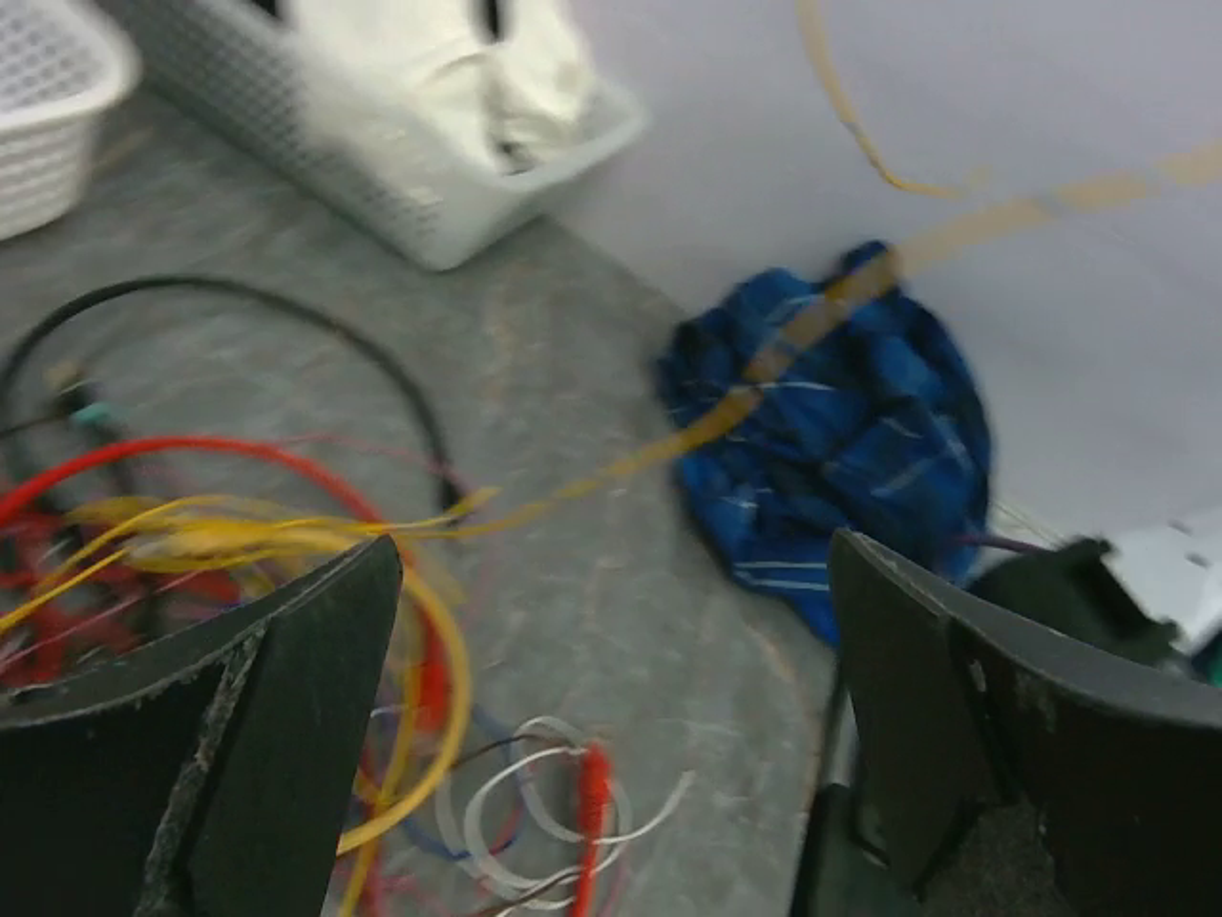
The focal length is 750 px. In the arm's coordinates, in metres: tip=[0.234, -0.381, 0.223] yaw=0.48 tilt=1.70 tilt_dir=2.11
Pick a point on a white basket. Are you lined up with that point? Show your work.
White basket: pixel (65, 62)
Going straight down, the gripper lands at: (390, 882)
Error right in the picture ≈ -0.270 m
Error up in the picture ≈ 0.337 m
Picture right, in the arm's axes = (cos(yaw), sin(yaw)) = (cos(0.48), sin(0.48)) = (0.887, 0.462)
Picture up, in the arm's axes = (-sin(yaw), cos(yaw)) = (-0.462, 0.887)
Move = error right × picture right + error up × picture up = -0.270 × (0.887, 0.462) + 0.337 × (-0.462, 0.887) = (-0.395, 0.174) m
Target = tip + move = (0.234, -0.381) + (-0.395, 0.174) = (-0.161, -0.207) m
Length of the move = √((-0.395)² + 0.174²) = 0.432 m
Lined up (within 0.02 m)? 0.432 ≥ 0.02, so no
